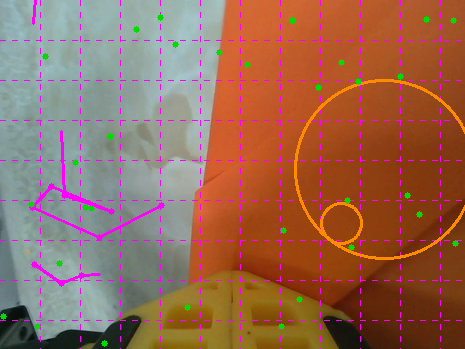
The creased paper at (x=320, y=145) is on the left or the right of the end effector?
Right.
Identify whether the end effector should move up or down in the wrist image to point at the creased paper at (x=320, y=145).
Up.
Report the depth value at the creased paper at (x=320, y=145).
6.8 cm.
